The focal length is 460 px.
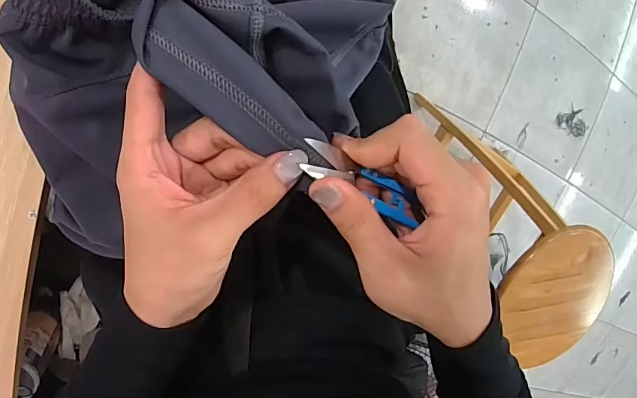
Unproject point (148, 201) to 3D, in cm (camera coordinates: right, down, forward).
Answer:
(-9.2, 0.2, 23.9)

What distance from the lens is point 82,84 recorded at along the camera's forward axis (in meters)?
0.275

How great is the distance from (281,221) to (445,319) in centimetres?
20.7

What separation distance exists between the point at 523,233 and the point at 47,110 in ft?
5.379

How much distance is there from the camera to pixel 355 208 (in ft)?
0.810

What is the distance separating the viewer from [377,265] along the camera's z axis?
9.71 inches

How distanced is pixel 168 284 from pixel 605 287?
0.846m

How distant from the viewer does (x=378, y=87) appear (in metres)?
0.380

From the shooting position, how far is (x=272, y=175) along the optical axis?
0.799 ft

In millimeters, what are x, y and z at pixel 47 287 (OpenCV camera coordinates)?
(-519, 175, 775)

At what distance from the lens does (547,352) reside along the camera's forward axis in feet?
2.544

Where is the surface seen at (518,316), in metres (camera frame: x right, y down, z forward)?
(0.350, 0.194, 0.720)

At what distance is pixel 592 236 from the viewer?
715mm

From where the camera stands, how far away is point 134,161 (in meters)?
0.236

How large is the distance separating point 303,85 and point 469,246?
0.138 m

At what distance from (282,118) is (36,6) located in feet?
0.570

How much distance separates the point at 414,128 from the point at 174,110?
0.134 metres

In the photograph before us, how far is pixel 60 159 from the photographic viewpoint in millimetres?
306
